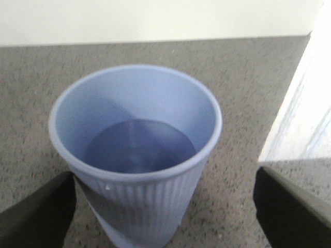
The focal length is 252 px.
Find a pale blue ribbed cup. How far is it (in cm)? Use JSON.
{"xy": [137, 155], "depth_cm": 16.4}
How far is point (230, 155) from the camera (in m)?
0.245
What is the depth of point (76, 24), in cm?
37.3
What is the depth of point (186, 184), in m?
0.119
